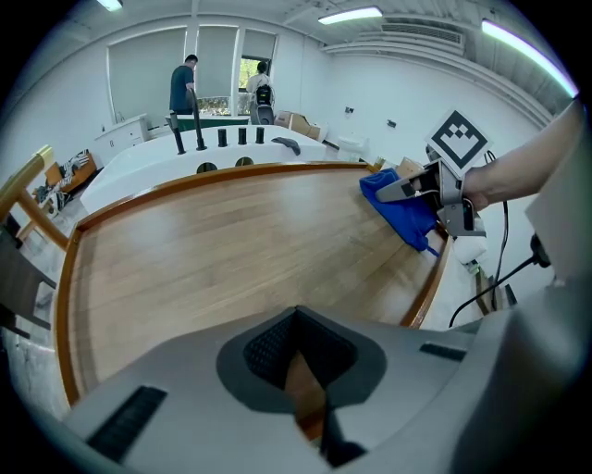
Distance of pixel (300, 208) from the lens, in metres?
around 0.188 m

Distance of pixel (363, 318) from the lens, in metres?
around 0.116 m

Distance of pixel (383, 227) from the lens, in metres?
around 0.206 m

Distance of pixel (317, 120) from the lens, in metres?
around 3.384 m

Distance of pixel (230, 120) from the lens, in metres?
around 1.563 m

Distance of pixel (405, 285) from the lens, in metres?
around 0.147 m

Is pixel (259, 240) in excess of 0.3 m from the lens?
no

